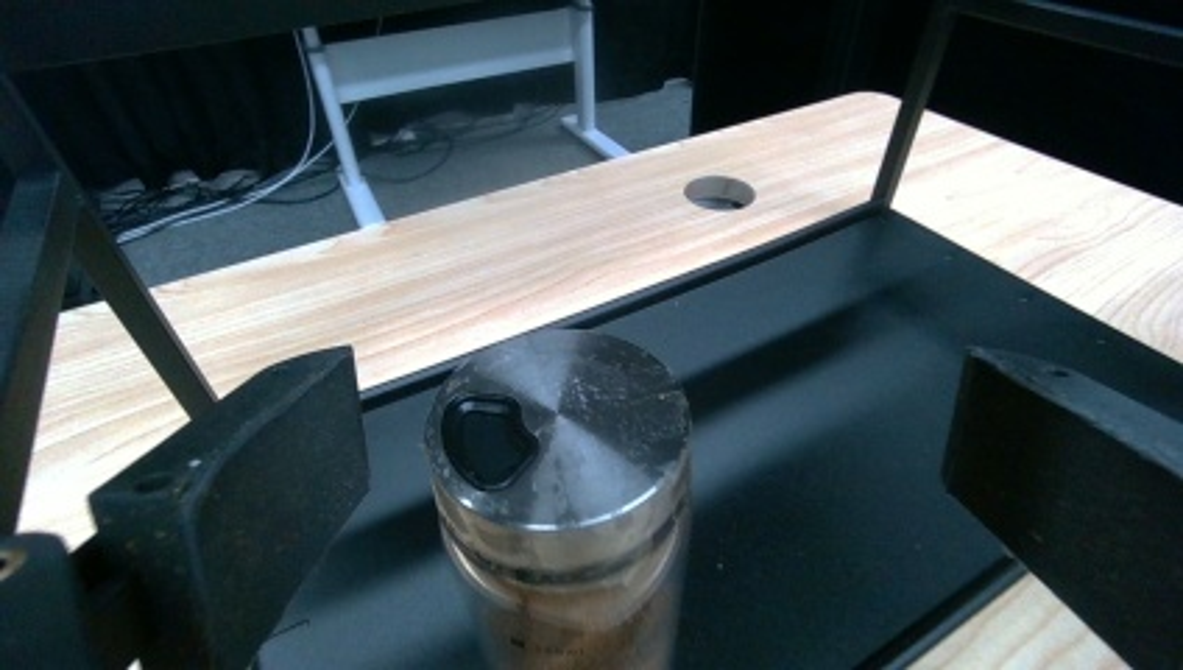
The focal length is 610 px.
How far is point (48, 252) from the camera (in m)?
0.15
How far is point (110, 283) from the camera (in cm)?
20.6
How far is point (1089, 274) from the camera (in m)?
0.33
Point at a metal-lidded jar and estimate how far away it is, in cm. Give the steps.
Location: (556, 445)
Edge pixels: (436, 498), (687, 498)
Apparent size = 687 − 436 = 251 px
Actual size ≈ 4.6 cm
Depth = focal length × actual size / apparent size = 610 × 4.6 / 251 = 11.2 cm
